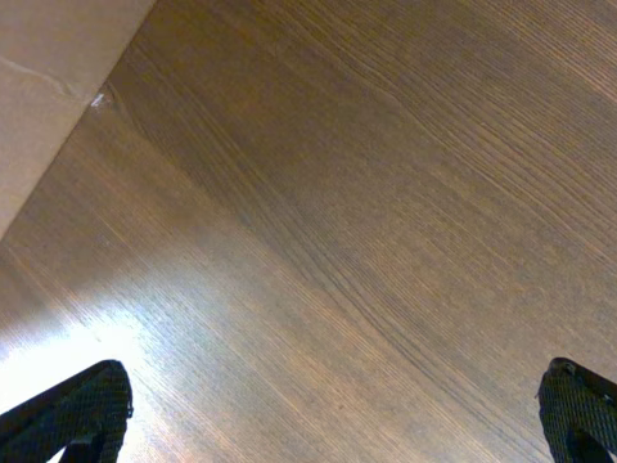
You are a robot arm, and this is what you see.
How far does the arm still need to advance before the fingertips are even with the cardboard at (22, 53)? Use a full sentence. The forward offset of the cardboard from the gripper's fingertips along the tool axis is 322 mm.
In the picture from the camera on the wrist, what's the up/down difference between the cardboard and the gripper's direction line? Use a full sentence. To line the gripper up with the cardboard in its own frame, it must move 54 mm up.
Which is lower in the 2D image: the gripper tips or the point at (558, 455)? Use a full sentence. In the 2D image, the point at (558, 455) appears lower than the gripper tips.
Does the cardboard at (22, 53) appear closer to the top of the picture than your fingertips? Yes.
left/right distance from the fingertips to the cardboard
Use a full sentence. The lateral move that lines the hand up with the cardboard is 279 mm to the left.
